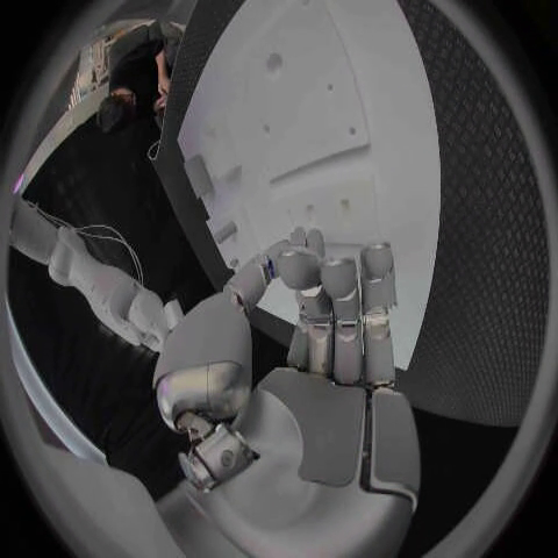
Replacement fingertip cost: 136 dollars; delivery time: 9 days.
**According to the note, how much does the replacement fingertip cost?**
136 dollars

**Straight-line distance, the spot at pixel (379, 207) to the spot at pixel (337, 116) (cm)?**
6.6 centimetres

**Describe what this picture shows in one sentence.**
A fisheye view from a robot's wrist shows a grey multi-fingered robotic hand in front of a large white panel, with a dark textured surface to the right, another robot arm to the left and a person in dark clothes in the background.

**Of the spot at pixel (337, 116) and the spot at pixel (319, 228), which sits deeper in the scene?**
the spot at pixel (319, 228)

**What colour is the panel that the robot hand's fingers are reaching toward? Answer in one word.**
White

